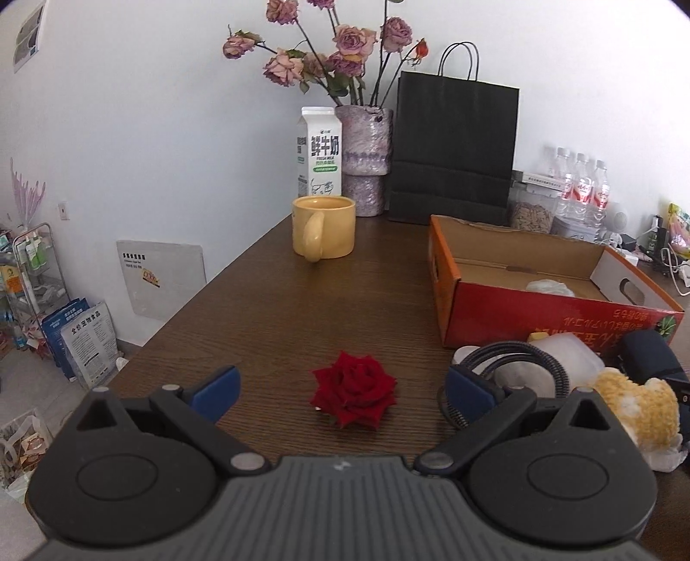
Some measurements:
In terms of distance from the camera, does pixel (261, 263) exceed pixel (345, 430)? yes
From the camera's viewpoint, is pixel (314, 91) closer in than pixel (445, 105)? no
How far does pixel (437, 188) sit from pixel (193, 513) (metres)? Approximately 0.675 metres.
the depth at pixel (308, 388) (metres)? Around 0.248 metres.
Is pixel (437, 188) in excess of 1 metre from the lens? no
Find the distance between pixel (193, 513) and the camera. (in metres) Its depth is about 0.041 metres.
